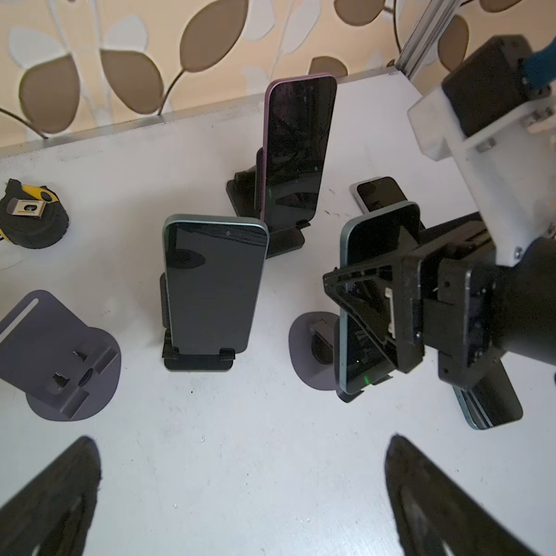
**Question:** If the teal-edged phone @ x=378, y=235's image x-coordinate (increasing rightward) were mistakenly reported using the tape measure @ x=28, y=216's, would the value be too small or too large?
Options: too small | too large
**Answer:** too small

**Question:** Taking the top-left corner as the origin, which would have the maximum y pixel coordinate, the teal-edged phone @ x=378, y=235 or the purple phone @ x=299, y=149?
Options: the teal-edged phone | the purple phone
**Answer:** the teal-edged phone

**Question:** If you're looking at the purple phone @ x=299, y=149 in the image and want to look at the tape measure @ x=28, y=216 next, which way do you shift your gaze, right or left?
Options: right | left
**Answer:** left

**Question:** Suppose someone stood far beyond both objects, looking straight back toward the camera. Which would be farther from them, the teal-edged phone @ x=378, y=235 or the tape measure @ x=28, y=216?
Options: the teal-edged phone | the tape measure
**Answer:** the teal-edged phone

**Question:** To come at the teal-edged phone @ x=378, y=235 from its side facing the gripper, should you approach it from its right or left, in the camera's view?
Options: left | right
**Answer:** left

